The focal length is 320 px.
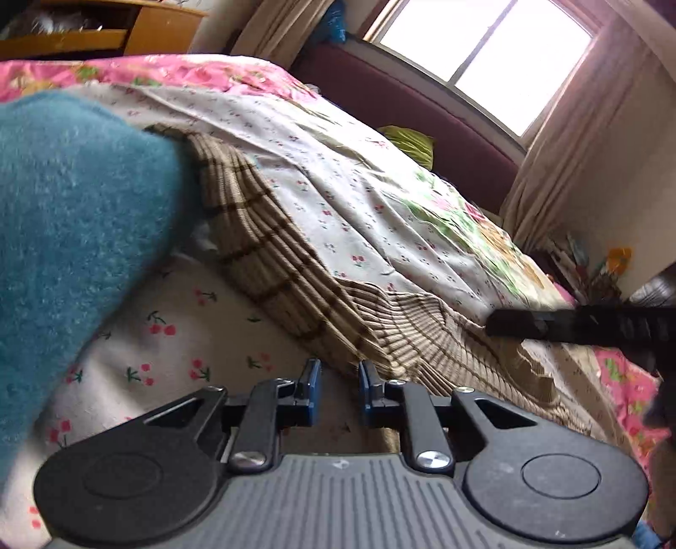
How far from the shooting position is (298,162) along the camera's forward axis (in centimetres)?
34.6

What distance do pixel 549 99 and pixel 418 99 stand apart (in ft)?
3.45

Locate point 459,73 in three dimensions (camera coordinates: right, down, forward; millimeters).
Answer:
(849, -1570, 1717)

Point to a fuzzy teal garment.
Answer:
(72, 220)

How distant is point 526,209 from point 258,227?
198.8cm

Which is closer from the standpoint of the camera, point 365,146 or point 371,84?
point 365,146

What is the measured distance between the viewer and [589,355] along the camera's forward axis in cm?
60.5

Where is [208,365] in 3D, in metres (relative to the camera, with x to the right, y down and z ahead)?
(-0.068, 0.037, 0.150)

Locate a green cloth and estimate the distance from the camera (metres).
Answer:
(408,139), 1.665 metres

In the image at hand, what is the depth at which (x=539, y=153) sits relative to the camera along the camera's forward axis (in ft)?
5.09

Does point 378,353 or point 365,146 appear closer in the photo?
point 378,353

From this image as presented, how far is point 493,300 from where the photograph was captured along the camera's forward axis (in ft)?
1.53

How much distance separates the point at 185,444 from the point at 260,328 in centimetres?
11.6

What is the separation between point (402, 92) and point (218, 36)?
1.30m

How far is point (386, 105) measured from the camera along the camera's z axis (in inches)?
68.57

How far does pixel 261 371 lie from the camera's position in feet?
0.54

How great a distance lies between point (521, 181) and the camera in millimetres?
1681

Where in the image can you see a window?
(486,47)

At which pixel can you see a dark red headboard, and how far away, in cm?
(423, 114), 172.5 cm

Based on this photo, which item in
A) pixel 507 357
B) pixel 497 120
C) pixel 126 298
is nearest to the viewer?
pixel 126 298

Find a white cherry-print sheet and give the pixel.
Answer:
(338, 178)

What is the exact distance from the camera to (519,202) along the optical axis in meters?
1.70
